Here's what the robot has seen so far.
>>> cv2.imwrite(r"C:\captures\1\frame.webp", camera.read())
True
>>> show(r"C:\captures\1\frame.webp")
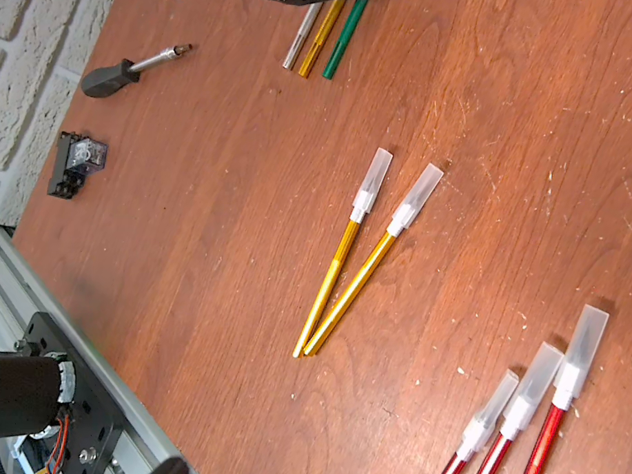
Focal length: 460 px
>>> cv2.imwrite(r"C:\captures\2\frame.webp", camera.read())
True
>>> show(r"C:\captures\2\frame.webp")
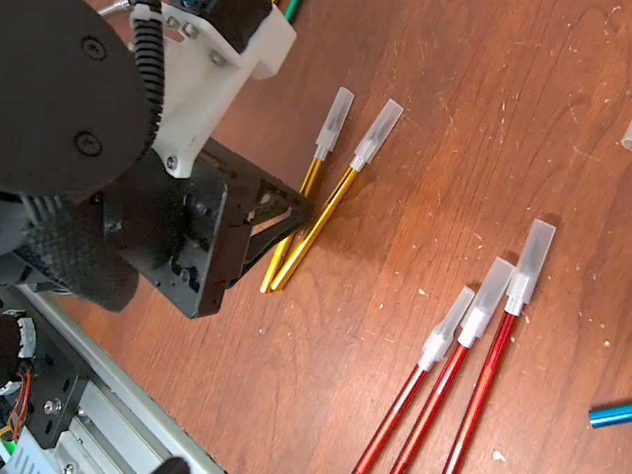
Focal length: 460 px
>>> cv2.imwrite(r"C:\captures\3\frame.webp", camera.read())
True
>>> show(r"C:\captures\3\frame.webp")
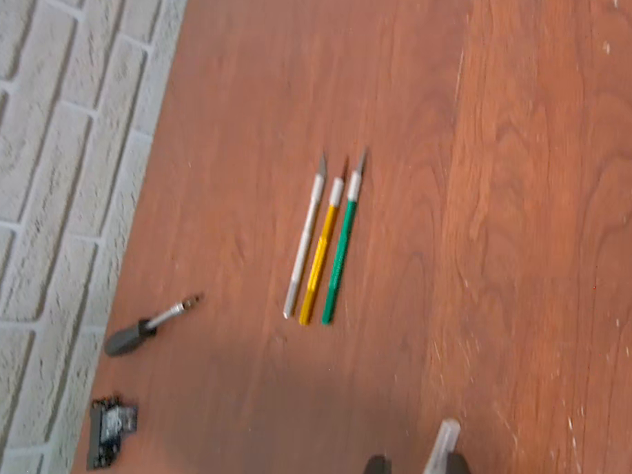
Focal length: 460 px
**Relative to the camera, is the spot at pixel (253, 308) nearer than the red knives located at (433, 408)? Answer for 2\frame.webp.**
no

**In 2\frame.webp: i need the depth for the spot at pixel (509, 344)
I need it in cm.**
22.7 centimetres

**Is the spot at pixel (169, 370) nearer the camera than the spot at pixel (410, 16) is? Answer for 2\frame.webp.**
no

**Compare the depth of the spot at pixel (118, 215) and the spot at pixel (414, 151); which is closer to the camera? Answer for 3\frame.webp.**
the spot at pixel (414, 151)

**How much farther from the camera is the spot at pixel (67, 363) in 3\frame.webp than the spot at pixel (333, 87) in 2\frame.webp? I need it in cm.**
40.0 centimetres

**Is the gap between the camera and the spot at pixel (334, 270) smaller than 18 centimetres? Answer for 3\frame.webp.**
no

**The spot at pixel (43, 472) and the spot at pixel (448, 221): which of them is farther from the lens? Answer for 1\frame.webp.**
the spot at pixel (43, 472)

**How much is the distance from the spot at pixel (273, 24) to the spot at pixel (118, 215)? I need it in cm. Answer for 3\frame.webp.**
36.6 centimetres

